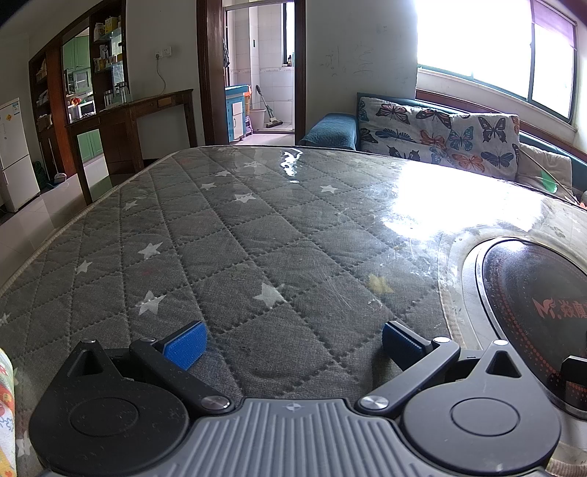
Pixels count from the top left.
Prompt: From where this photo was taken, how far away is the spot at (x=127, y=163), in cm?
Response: About 230.0 centimetres.

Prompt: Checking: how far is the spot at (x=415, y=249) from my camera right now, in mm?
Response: The spot at (x=415, y=249) sits about 217 millimetres away.

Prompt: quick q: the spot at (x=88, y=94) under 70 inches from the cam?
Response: no

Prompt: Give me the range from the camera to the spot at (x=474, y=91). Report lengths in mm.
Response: Approximately 1759 millimetres.

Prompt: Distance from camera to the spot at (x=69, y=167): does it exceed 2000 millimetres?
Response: yes

